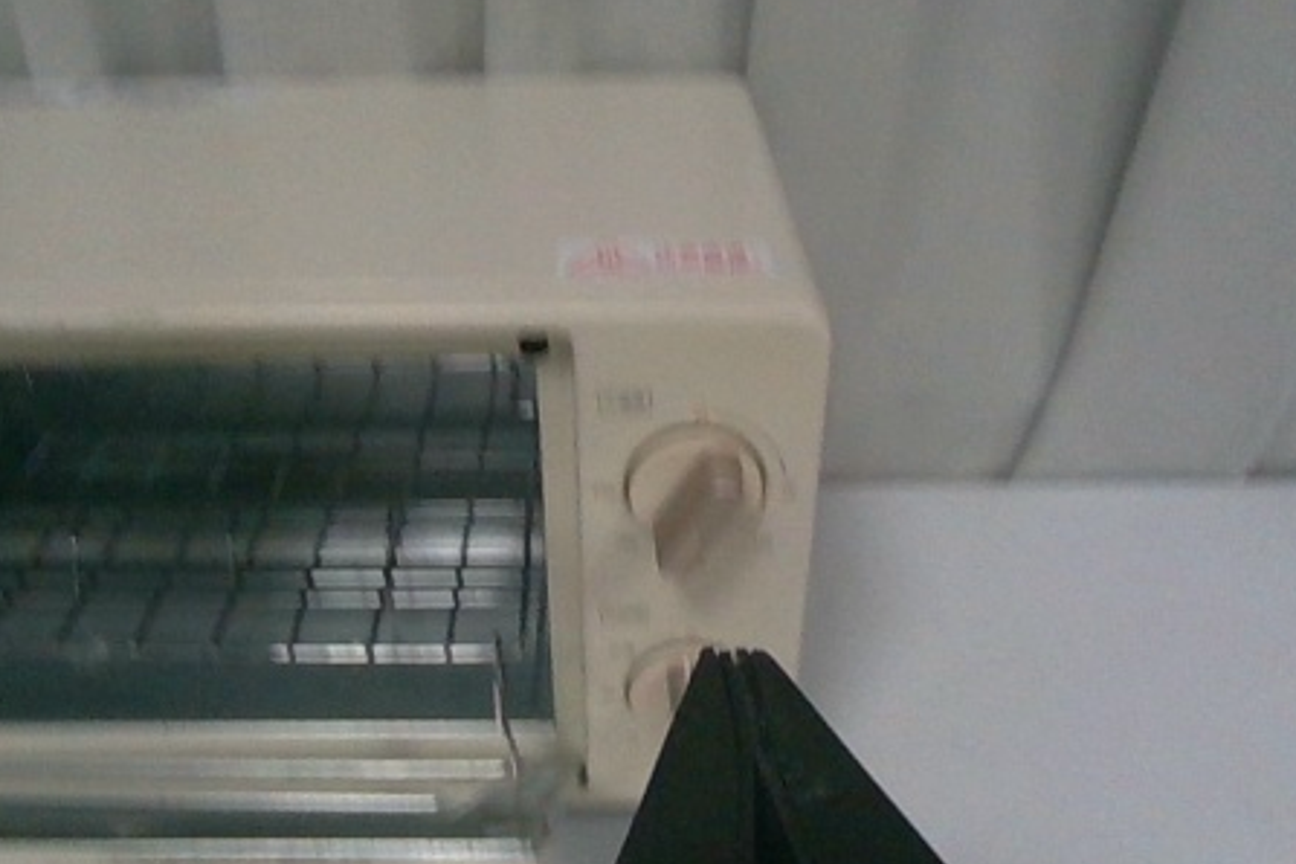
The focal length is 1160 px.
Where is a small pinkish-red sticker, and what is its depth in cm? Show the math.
Position in the image: (590, 256)
Edge pixels: (558, 259), (769, 255)
Span in the image = √((769 − 558)² + (259 − 255)²) = 211 px
Real span ≈ 5.4 cm
Distance = focal length × real span ÷ span in the image = 1160 × 5.4 ÷ 211 = 29.7 cm
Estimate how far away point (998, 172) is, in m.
0.462
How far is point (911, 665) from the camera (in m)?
0.453
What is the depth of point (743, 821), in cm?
7.6
